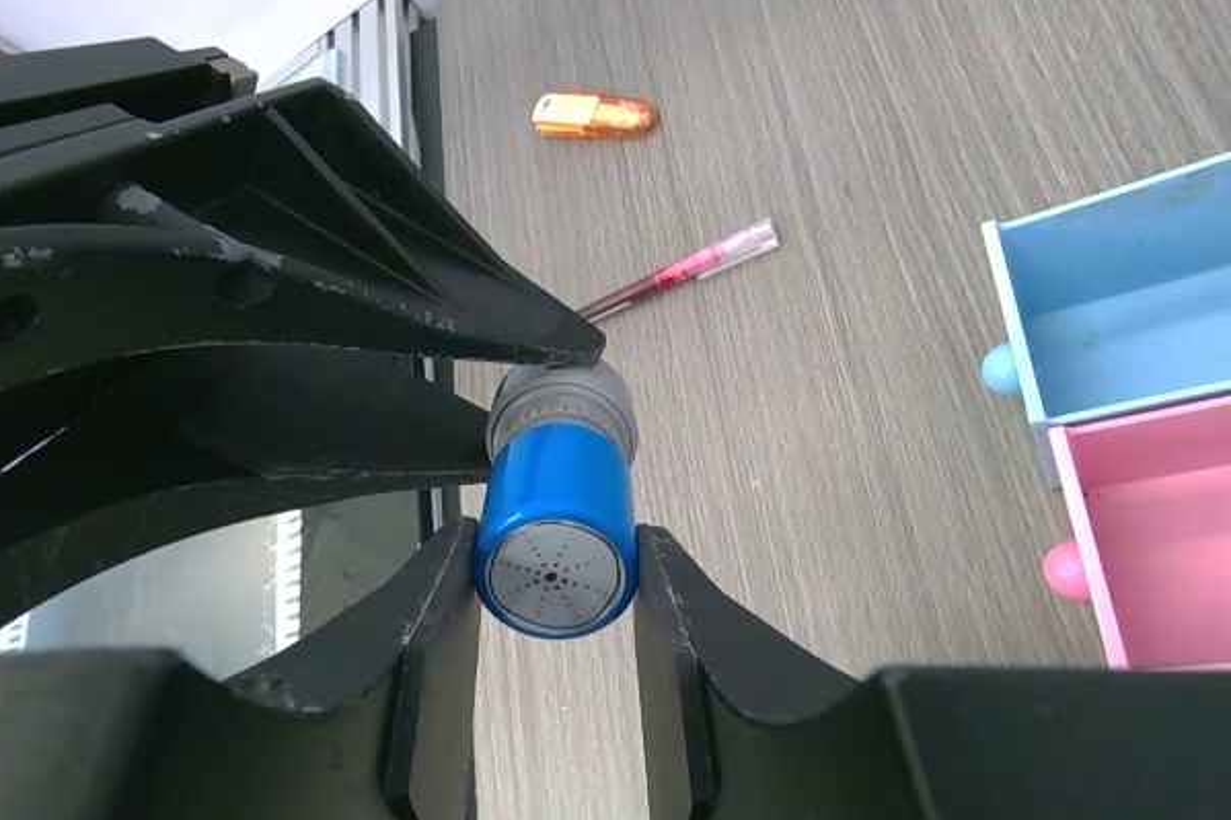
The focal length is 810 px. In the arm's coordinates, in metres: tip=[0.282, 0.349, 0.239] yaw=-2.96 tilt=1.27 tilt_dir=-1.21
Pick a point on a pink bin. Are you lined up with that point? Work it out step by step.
Pink bin: pixel (1145, 479)
Going straight down, the gripper lands at: (561, 539)
Gap right in the picture ≈ 0.112 m
Gap up in the picture ≈ 0.052 m
Picture right, in the arm's axes = (cos(yaw), sin(yaw)) = (cos(-2.96), sin(-2.96)) = (-0.984, -0.181)
Picture up, in the arm's axes = (-sin(yaw), cos(yaw)) = (0.181, -0.984)
Move = gap right × picture right + gap up × picture up = 0.112 × (-0.984, -0.181) + 0.052 × (0.181, -0.984) = (-0.101, -0.071) m
Goal = tip + move = (0.282, 0.349) + (-0.101, -0.071) = (0.181, 0.278) m
Length of the move = √((-0.101)² + (-0.071)²) = 0.123 m
Lined up (within 0.02 m)? 0.123 ≥ 0.02, so no
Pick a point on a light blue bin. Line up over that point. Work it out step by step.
Light blue bin: pixel (1114, 280)
Going straight down, the gripper lands at: (561, 539)
Gap right in the picture ≈ 0.116 m
Gap up in the picture ≈ 0.124 m
Picture right, in the arm's axes = (cos(yaw), sin(yaw)) = (cos(-2.96), sin(-2.96)) = (-0.984, -0.181)
Picture up, in the arm's axes = (-sin(yaw), cos(yaw)) = (0.181, -0.984)
Move = gap right × picture right + gap up × picture up = 0.116 × (-0.984, -0.181) + 0.124 × (0.181, -0.984) = (-0.092, -0.143) m
Goal = tip + move = (0.282, 0.349) + (-0.092, -0.143) = (0.190, 0.206) m
Length of the move = √((-0.092)² + (-0.143)²) = 0.170 m
Already lined up (within 0.02 m)? 0.170 ≥ 0.02, so no
